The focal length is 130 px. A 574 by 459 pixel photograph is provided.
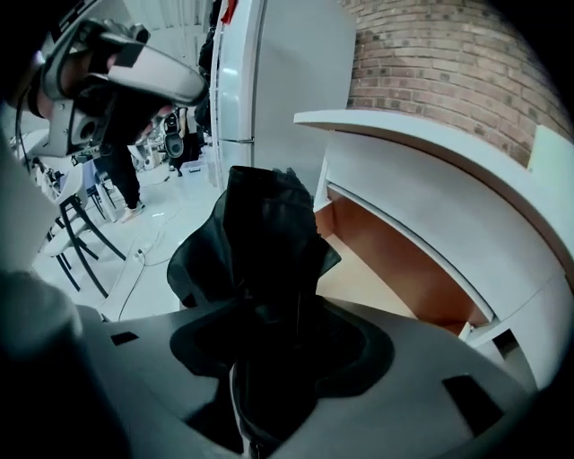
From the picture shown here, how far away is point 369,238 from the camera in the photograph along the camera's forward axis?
199mm

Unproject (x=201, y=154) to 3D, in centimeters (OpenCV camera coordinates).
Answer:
(-155.9, -144.9, 210.7)

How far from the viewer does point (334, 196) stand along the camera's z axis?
227mm

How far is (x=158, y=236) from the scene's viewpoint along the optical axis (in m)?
0.918

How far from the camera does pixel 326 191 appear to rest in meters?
0.240

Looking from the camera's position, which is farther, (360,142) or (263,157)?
(263,157)

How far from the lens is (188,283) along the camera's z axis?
0.368 feet

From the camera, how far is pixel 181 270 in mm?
109

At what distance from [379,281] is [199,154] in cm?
302.9

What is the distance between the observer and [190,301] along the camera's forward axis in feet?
0.376

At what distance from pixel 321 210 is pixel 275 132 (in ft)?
1.325

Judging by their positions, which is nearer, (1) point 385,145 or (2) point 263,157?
(1) point 385,145

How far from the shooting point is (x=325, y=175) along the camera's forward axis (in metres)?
0.219

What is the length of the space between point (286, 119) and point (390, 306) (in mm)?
630

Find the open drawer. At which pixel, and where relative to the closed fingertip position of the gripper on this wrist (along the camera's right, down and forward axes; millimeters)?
(382, 261), offset (167, -5, 86)

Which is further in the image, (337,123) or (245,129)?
(245,129)

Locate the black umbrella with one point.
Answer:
(265, 232)

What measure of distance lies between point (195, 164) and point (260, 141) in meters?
1.929

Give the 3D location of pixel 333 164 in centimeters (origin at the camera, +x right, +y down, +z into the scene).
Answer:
(7.6, -10.6, 19.4)
